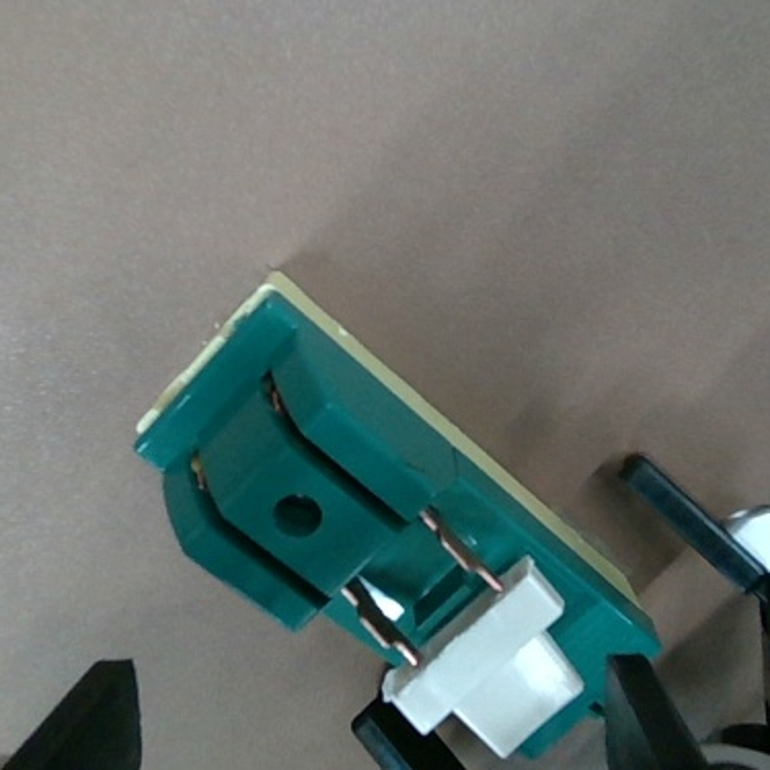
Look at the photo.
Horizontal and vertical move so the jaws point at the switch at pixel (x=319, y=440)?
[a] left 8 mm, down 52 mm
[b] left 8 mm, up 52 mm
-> b
